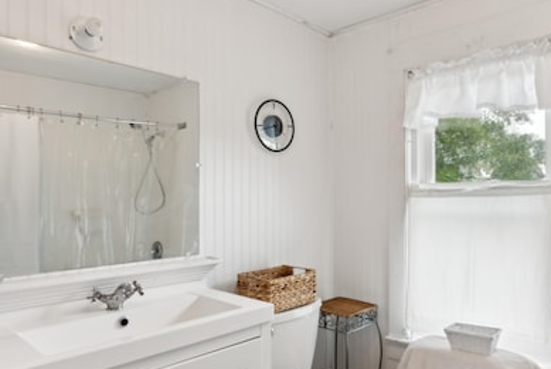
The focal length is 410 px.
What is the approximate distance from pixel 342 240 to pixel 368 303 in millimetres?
421

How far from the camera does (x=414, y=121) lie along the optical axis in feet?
6.96

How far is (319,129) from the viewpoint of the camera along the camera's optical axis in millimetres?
2577

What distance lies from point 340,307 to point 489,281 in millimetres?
818

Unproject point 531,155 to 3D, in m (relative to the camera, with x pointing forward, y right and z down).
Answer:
(1.75, 1.19, -0.14)

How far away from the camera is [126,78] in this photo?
1.87 metres

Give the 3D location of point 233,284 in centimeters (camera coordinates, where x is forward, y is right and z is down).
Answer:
(212, -20, 52)

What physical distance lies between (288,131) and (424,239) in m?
0.98

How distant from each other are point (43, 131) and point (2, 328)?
27.6 inches

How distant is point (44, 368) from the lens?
3.61 feet

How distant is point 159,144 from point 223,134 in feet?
1.03

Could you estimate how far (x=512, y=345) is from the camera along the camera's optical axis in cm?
171

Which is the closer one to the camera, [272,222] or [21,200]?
[21,200]

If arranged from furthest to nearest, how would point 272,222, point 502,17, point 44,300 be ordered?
point 272,222 > point 502,17 > point 44,300

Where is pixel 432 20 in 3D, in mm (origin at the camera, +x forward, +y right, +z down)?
(2128, 844, -868)

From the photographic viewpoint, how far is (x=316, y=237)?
251cm

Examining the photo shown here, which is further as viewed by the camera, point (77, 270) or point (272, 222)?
point (272, 222)

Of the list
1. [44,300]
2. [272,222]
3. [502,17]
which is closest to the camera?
[44,300]

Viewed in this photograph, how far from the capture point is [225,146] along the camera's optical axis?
2.13 m

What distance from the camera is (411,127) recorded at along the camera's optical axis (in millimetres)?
2136

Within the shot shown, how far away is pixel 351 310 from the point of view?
216cm

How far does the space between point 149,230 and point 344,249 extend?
117cm
